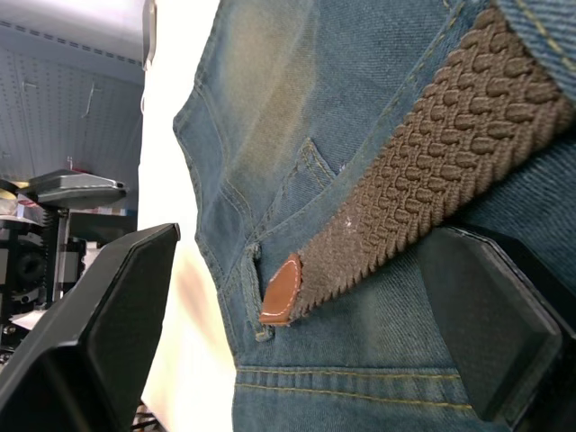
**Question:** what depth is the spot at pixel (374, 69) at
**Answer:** The spot at pixel (374, 69) sits 12.0 centimetres from the camera.

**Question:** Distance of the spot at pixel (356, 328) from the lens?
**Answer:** The z-distance from the camera to the spot at pixel (356, 328) is 11.8 centimetres.

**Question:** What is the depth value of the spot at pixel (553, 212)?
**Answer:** The scene depth at the spot at pixel (553, 212) is 7.3 centimetres.

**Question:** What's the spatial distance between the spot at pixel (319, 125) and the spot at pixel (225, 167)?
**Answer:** Taking depth into account, the spot at pixel (319, 125) and the spot at pixel (225, 167) are 12.4 centimetres apart.

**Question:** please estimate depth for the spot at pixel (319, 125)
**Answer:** The distance between the lens and the spot at pixel (319, 125) is 15.7 centimetres.

